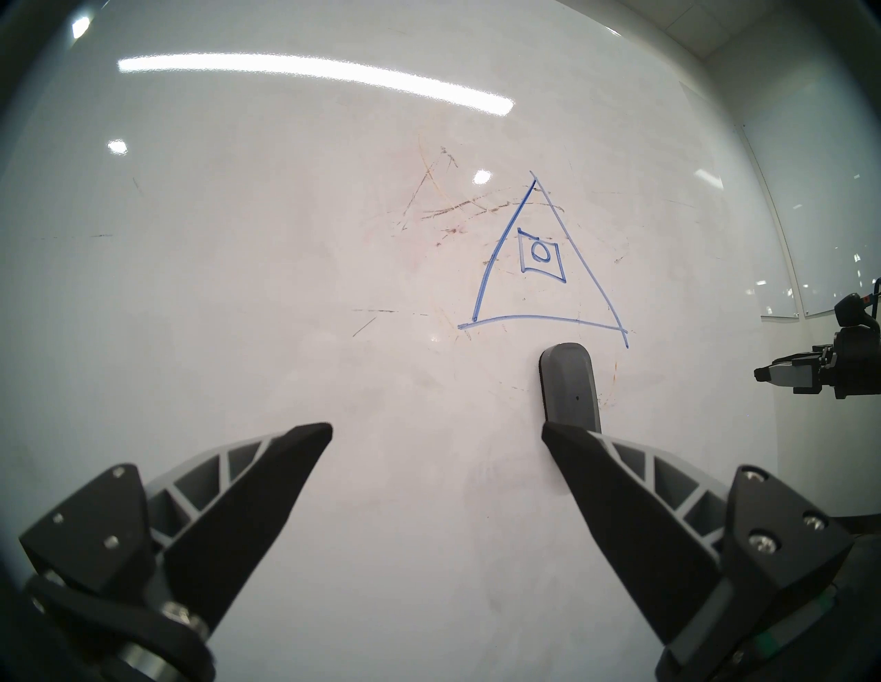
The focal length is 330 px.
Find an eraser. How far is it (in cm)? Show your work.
Location: (570, 381)
Endpoints: (541, 393), (595, 385)
Size in pixels = √((595 - 541)² + (393 - 385)²) = 55 px
Actual size ≈ 5.8 cm
Distance from the camera = focal length · actual size / size in pixels = 330 · 5.8 / 55 = 34.8 cm
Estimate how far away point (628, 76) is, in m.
0.562
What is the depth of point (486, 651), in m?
0.268
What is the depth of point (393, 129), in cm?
34.2
